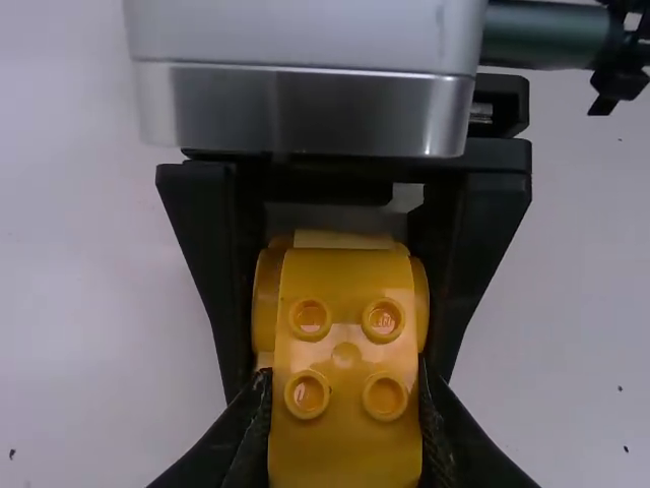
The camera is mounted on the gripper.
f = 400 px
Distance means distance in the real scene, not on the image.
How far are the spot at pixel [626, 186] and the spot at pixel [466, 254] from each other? The vector from the spot at pixel [626, 186] to the spot at pixel [466, 254] has a length of 13.8 cm.
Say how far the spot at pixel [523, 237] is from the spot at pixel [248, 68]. Measured point to point, the spot at pixel [523, 237] and the spot at pixel [248, 68] are 15.0 cm apart.
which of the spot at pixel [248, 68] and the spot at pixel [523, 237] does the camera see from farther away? Between the spot at pixel [248, 68] and the spot at pixel [523, 237], the more distant from the lens is the spot at pixel [523, 237].
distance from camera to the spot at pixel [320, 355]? Relative to the camera, the spot at pixel [320, 355] sits at a depth of 8.9 cm.
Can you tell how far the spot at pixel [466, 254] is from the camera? From the viewpoint of this photo, the spot at pixel [466, 254] is 10.7 cm away.
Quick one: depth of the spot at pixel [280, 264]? The z-distance from the camera to the spot at pixel [280, 264] is 10.6 cm.
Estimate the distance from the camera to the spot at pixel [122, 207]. Relative to the camera, the spot at pixel [122, 207] sits at a depth of 16.5 cm.
